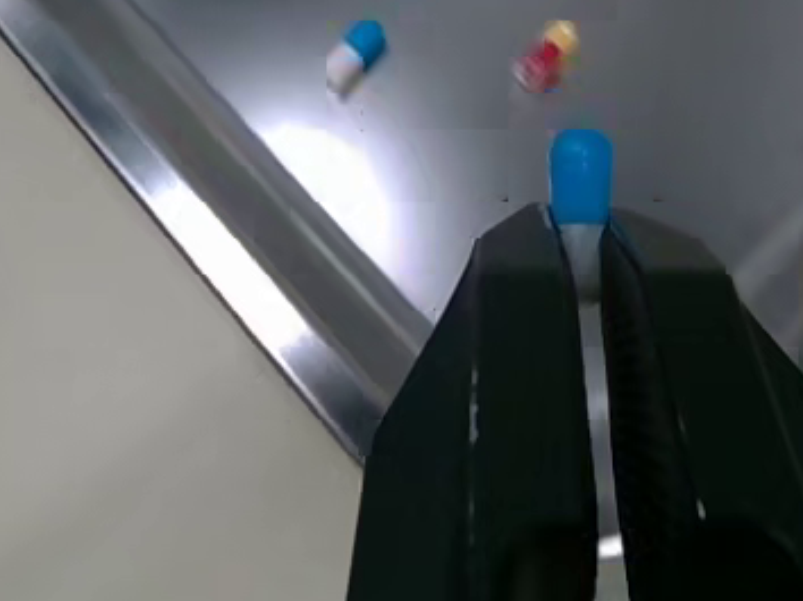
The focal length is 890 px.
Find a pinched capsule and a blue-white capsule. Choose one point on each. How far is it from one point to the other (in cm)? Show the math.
Pinched capsule: at (541, 69), depth ~ 22.0 cm
Blue-white capsule: at (364, 41), depth ~ 22.2 cm
Offset in the image plane ~ 4.5 cm
Depth offset = 22.2 - 22.0 = 0.2 cm
Total distance = sqrt(offset in the image plane**2 + depth offset**2) = sqrt(4.5**2 + 0.2**2) = 4.5 cm
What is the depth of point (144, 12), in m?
0.231
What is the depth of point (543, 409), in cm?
6.4
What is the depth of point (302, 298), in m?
0.180
